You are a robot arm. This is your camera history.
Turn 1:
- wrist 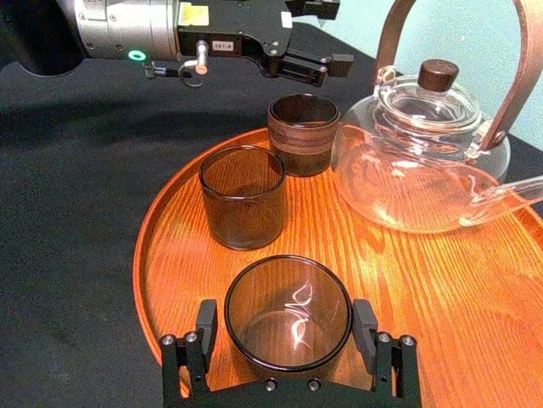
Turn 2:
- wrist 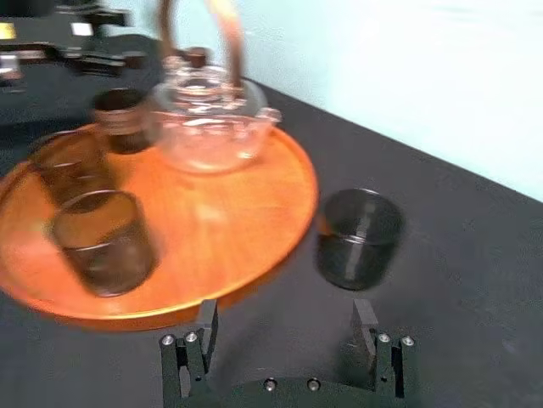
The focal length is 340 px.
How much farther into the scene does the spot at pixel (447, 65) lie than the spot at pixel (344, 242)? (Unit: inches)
I'd say 5 inches.
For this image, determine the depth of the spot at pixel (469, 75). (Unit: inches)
Its depth is about 14 inches.
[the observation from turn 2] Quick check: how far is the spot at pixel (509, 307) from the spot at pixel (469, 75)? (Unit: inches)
Just about 10 inches.
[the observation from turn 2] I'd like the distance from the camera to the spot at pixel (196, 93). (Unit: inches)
The camera is 14 inches from the spot at pixel (196, 93).
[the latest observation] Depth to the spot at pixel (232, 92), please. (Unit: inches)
That's 13 inches.
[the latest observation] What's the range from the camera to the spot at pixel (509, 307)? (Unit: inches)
Close to 10 inches.
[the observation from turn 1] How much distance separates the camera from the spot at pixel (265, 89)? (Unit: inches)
Around 20 inches.
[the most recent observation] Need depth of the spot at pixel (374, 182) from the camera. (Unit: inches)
The depth is 15 inches.
